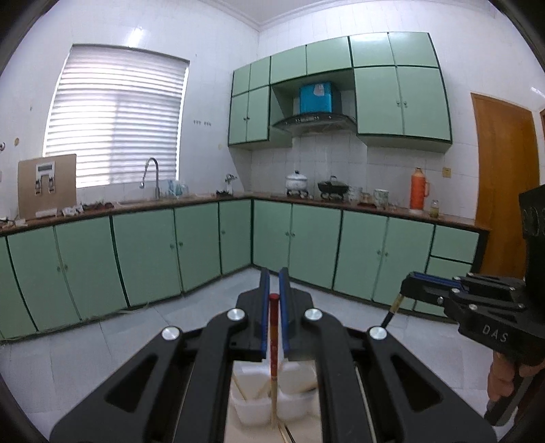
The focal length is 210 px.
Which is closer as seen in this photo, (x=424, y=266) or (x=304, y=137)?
(x=424, y=266)

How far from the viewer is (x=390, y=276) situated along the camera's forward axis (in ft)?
4.534

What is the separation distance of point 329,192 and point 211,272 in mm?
1287

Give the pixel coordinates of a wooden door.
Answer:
(504, 191)

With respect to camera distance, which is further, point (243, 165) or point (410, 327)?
point (243, 165)

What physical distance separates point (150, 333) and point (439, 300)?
1499mm

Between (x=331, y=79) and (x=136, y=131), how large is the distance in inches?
75.90

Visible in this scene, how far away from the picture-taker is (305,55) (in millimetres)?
1573

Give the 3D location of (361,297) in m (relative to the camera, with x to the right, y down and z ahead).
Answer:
(0.725, 0.609, 1.551)

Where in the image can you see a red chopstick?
(273,344)

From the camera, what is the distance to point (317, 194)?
7.455ft

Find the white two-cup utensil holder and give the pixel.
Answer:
(292, 406)

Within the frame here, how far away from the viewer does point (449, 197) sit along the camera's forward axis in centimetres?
141.4

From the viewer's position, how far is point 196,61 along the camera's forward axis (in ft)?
5.804

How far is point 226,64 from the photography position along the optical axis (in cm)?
209.8

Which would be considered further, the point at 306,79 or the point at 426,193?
the point at 306,79

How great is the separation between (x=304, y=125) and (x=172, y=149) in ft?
4.376

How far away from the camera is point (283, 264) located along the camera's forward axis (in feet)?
6.595

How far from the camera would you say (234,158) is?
2.550m

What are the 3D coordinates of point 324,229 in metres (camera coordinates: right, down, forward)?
(0.414, 0.047, 1.687)
